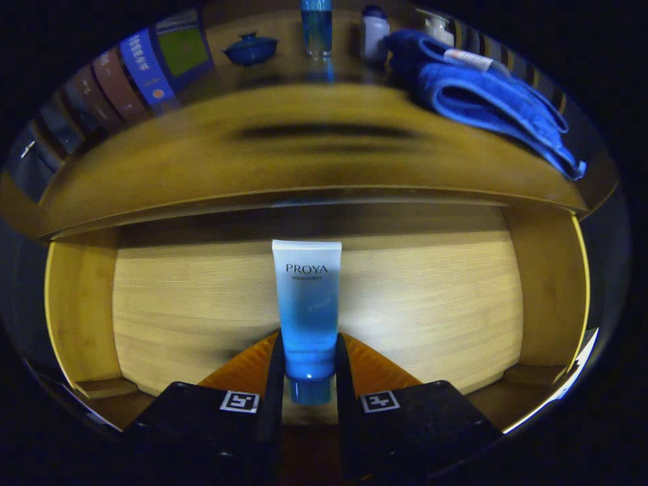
The true width of the white-to-blue squeeze tube is 33 mm.
Between the white-to-blue squeeze tube and the wooden drawer, the one lying at greater depth is the wooden drawer.
Measured point to point, the countertop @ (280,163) and the wooden drawer @ (179,310) are 185 mm apart.
